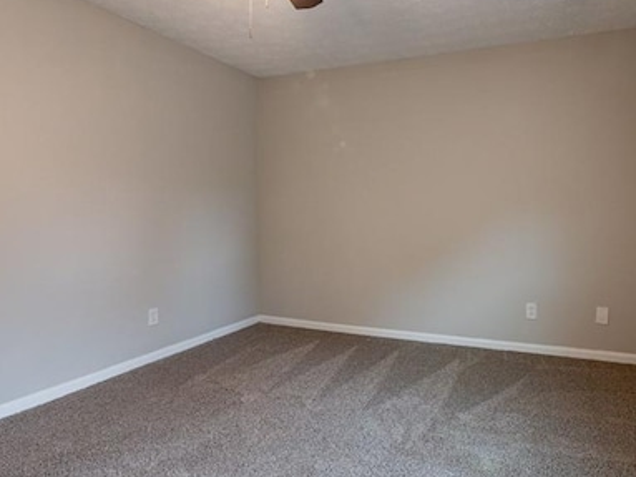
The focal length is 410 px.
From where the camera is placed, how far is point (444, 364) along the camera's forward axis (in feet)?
9.87

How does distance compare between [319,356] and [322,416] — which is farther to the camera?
[319,356]

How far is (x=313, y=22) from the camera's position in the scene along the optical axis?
2874mm

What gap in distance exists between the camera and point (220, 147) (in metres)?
3.85

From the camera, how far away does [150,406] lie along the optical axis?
2614 mm

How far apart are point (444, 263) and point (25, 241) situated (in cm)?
287

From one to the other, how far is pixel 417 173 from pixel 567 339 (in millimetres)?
1789

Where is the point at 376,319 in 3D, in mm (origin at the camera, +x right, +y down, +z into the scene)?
(558, 737, 3765)

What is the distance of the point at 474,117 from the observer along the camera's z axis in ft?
10.6

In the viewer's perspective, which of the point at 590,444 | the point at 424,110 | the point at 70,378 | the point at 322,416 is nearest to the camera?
the point at 590,444

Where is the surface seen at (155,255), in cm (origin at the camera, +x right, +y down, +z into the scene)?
(-121, 12, 337)

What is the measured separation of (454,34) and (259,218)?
2493mm

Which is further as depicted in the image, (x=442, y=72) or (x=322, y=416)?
(x=442, y=72)

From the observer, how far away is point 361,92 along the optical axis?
3.70m

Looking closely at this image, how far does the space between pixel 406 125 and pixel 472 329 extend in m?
1.84

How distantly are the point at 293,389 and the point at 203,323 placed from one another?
1.34m

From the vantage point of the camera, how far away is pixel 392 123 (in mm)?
3582

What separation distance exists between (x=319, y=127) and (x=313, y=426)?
8.70 feet

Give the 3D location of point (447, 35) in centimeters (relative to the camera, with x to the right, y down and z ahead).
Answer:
(99, -153, 294)

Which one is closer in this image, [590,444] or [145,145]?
[590,444]

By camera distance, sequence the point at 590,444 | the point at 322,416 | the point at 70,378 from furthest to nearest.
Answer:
the point at 70,378
the point at 322,416
the point at 590,444

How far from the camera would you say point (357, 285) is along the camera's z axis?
3847mm

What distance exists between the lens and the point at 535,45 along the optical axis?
2.97 meters
